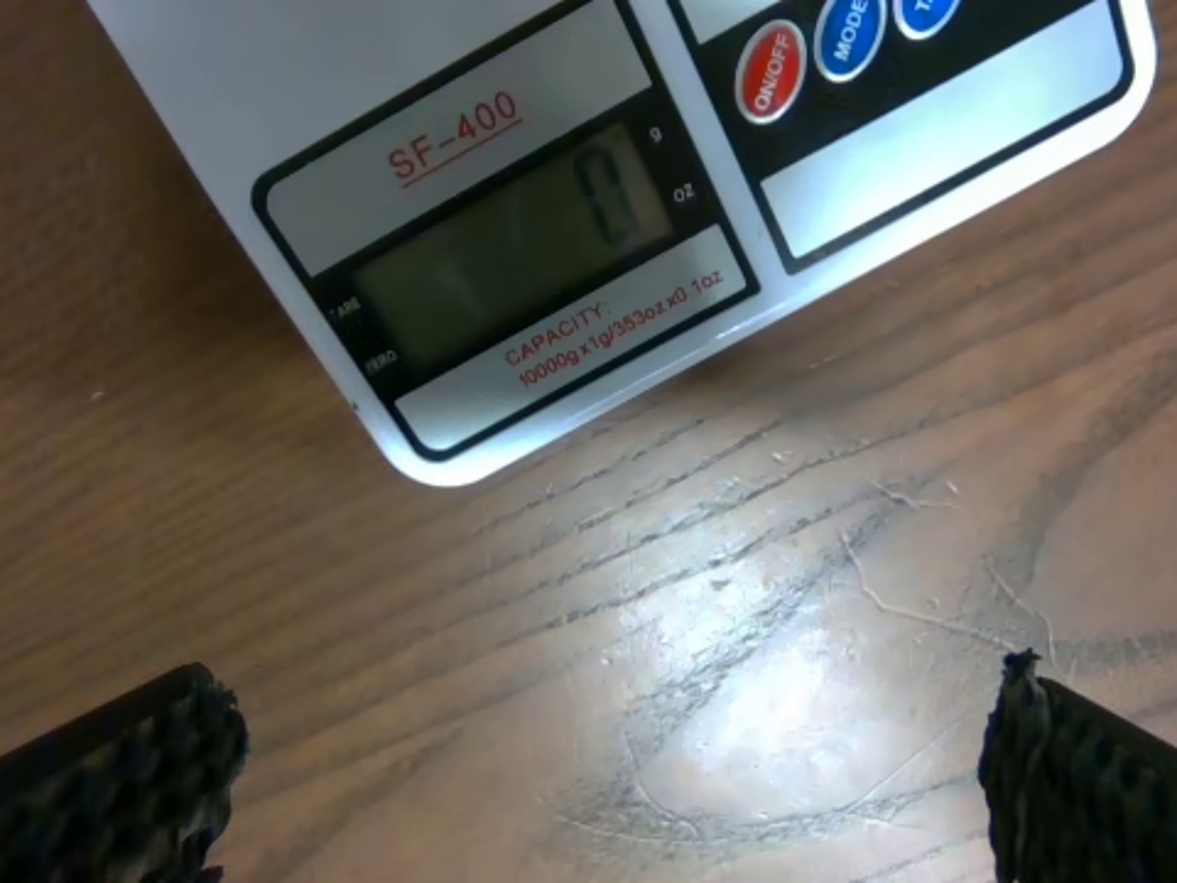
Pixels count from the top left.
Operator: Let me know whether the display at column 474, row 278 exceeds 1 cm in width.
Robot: yep
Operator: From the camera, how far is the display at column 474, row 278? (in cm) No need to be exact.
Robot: 14 cm from the camera.
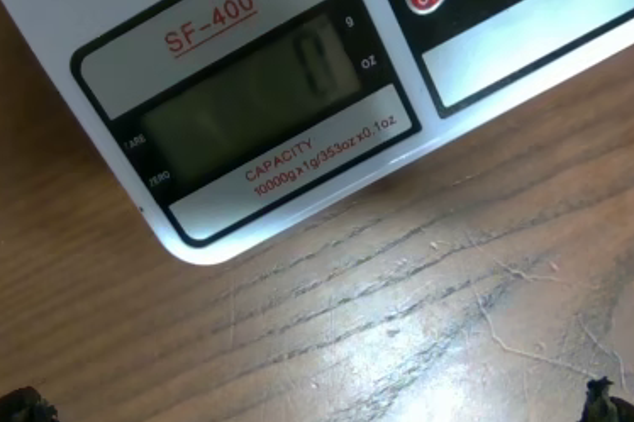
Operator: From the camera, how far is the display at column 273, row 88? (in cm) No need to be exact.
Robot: 13 cm from the camera.
